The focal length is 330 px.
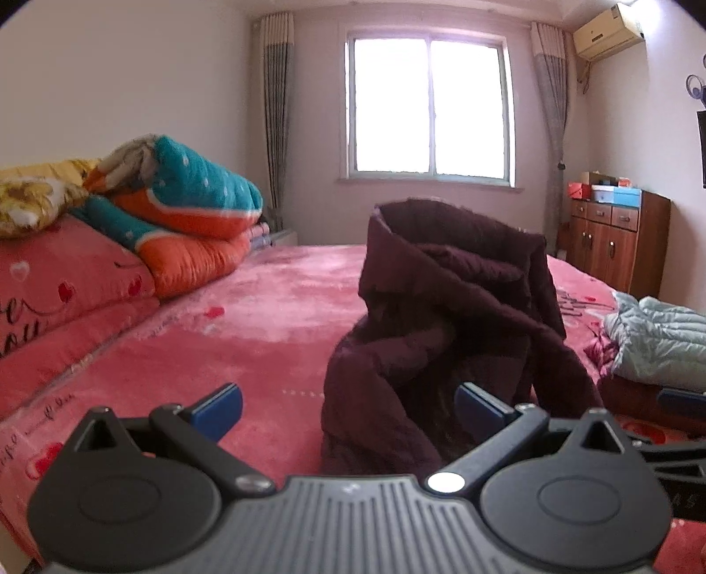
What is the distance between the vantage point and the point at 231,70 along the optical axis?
180.9 cm

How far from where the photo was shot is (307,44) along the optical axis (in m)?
1.97

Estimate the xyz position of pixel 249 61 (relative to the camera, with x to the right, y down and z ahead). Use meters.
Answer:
(-0.811, -1.998, 1.987)

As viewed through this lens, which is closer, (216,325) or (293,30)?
(216,325)

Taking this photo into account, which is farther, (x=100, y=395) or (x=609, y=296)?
(x=609, y=296)

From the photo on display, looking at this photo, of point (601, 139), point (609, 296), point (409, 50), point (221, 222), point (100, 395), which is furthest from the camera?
point (409, 50)

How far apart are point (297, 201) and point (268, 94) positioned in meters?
0.91

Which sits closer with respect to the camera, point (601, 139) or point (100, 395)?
point (100, 395)

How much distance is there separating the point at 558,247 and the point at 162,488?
266.0cm

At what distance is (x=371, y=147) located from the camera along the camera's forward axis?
2.33 meters

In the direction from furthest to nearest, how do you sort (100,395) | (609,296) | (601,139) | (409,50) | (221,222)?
(409,50) > (601,139) > (221,222) > (609,296) > (100,395)

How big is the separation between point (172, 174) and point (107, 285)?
34.1cm

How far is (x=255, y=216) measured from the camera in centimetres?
113.5

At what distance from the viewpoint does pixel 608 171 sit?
1.64m

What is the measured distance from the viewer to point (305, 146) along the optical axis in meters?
2.30

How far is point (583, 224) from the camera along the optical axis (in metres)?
1.73

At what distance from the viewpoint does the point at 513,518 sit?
0.150 feet

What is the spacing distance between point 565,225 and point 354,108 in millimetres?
1832

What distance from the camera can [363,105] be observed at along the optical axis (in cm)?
221.7

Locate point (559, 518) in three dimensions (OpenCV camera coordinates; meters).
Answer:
(0.039, 0.039, 0.043)

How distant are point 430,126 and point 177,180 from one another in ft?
6.95

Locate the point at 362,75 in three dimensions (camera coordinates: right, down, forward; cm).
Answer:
(9.2, -185.6, 211.8)

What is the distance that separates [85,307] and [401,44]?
108.10 inches
